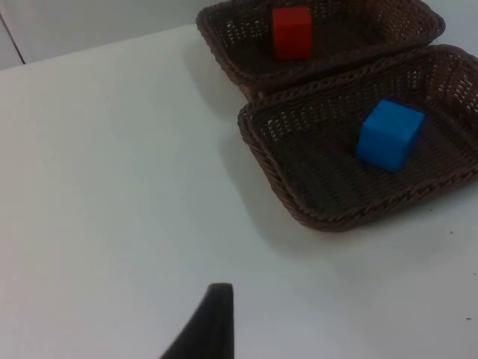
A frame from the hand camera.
Put a dot at the midpoint of the red cube @ x=293, y=22 and the blue cube @ x=390, y=130: is the red cube @ x=293, y=22 to the dot's left or right? -> Left
If this photo were printed as a transparency, would the blue cube @ x=390, y=130 appear on the right or left when viewed face-up? -> Right
Rejecting the object shown higher in the frame, which of the blue cube @ x=390, y=130 or the red cube @ x=293, y=22 would be chosen? -> The blue cube
Were the photo printed and hung upside down on a wall, which of the blue cube @ x=390, y=130 or the red cube @ x=293, y=22 would be seen nearer the ceiling? -> The blue cube
